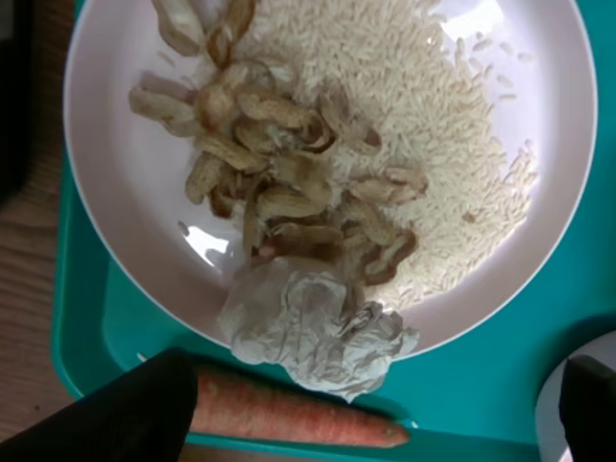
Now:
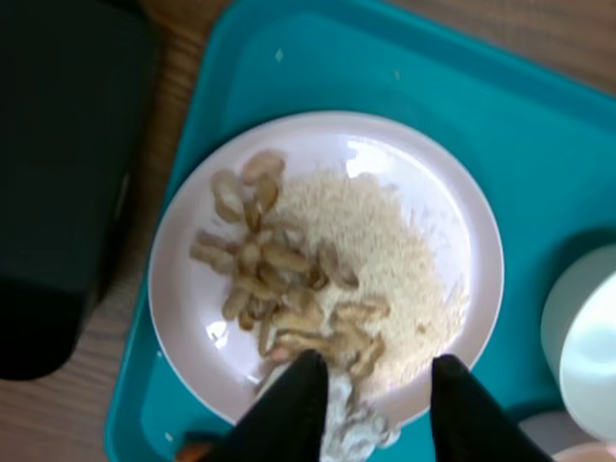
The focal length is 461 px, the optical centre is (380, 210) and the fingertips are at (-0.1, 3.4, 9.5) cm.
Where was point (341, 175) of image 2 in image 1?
out of view
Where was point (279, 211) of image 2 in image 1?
[257, 36]
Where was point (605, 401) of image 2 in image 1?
out of view
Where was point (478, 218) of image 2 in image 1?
[559, 56]
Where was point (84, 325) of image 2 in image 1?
out of view
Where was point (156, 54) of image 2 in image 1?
out of view
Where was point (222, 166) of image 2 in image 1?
out of view
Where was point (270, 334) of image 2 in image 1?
[257, 222]
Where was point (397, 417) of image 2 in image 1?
[436, 333]
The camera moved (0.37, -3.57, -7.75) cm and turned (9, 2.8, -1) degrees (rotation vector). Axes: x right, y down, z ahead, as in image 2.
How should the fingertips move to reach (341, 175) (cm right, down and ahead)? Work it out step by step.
In image 1: out of view, so can't triangulate
Depth ≈ 24.4 cm
Right of the camera = (x - centre x) · depth / focal length = (341 - 380) · 24.4 / 461 = -2.1 cm
Down from the camera = (y - centre y) · depth / focal length = (175 - 210) · 24.4 / 461 = -1.9 cm
From the fingertips = (right, down, depth) - fingertips = (-2.1, -1.9, 24.4) - (-0.1, 3.4, 9.5) = (-2.0, -5.3, 14.9) cm
Is that point where the fingertips would close? no
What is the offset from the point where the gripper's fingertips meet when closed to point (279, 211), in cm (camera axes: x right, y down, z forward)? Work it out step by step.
In image 1: (257, 36)
Lens distortion: small
Corrected for the turn = (257, 36) rotated by (-9, -2.8, 1) degrees = (241, 111)
Parallax in y = 111 - 211 = -100 px
Pixels from centre = 111 - 210 = -99 px
Depth = (focal length · move down - pixels from centre · move ahead) / parallax = (461 · (-3.57) - (-99) · (-7.75)) / (-100) = (-1645.77 - 767.25) / (-100) = -2413.02 / (-100) = 24.1 cm
Right of the camera = (x - centre x) · depth / focal length = (279 - 380) · 24.1 / 461 = -5.3 cm
Down from the camera = (y - centre y) · depth / focal length = (211 - 210) · 24.1 / 461 = 0.1 cm
From the fingertips = (right, down, depth) - fingertips = (-5.3, 0.1, 24.1) - (-0.1, 3.4, 9.5) = (-5.2, -3.3, 14.6) cm
Is that point where the fingertips would close? no
